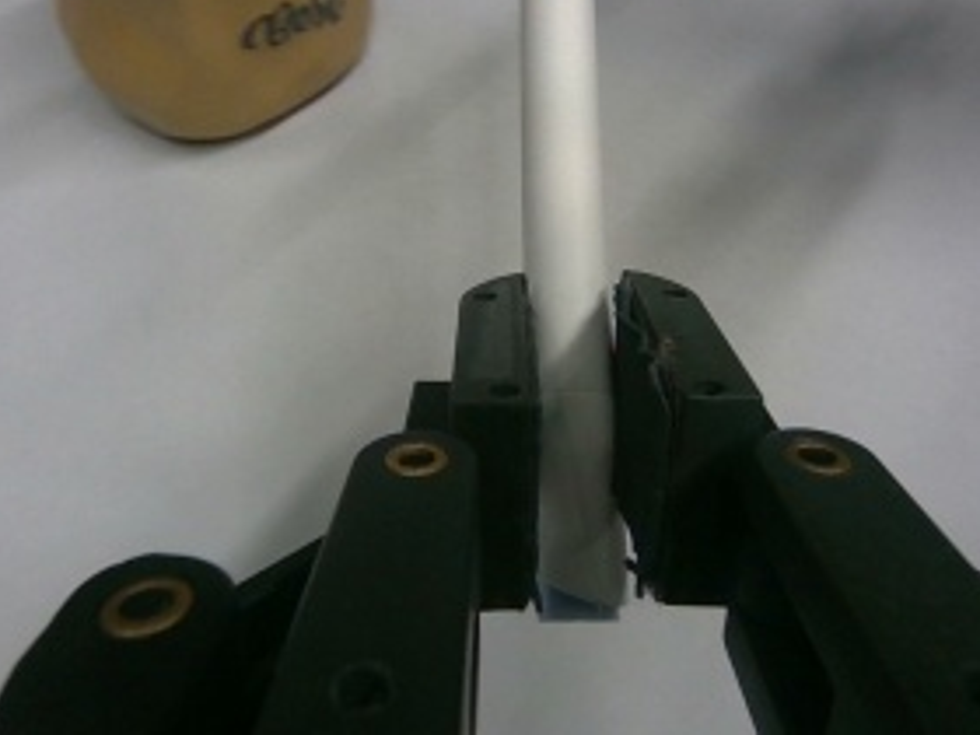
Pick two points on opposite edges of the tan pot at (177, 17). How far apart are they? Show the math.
Physical span ≈ 7.9 cm
Endpoints: (61, 17), (369, 17)
Span in pixels = 369 - 61 = 308 px
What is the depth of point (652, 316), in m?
0.088
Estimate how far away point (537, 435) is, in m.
0.075
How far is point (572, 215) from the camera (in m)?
0.094
